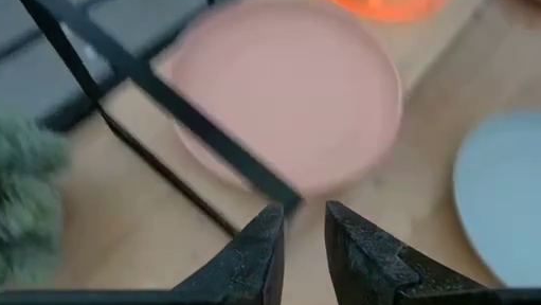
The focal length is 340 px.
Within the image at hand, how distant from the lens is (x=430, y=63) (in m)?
0.329

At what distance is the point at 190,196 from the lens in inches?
12.22

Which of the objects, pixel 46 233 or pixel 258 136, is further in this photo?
pixel 258 136

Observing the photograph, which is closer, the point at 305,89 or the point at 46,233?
the point at 46,233

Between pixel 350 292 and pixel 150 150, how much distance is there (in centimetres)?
26.5

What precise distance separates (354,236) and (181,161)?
0.246 meters

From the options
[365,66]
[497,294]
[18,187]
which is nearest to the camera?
[497,294]

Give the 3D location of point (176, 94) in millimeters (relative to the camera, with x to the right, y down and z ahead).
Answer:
(-66, -40, 242)

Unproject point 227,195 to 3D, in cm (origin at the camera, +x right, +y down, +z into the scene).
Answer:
(-3.6, 3.6, 28.7)

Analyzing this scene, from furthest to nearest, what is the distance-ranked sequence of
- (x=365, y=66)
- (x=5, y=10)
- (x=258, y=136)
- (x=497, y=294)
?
1. (x=5, y=10)
2. (x=365, y=66)
3. (x=258, y=136)
4. (x=497, y=294)

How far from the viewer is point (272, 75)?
1.019 feet

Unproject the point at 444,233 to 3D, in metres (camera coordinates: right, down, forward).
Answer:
(0.157, 0.073, 0.304)

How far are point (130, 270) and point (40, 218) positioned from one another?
0.098 metres

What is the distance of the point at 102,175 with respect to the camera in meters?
0.318

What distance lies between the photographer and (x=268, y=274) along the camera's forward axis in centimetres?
6.1

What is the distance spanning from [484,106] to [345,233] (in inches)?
14.10

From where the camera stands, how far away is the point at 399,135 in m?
0.344

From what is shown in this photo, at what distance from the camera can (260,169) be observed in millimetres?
222

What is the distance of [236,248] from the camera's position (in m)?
0.070

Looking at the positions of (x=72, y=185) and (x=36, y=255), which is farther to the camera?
(x=72, y=185)

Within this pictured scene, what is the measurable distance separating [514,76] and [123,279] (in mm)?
449

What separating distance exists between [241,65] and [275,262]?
270 mm

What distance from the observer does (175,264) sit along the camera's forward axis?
28.8 cm
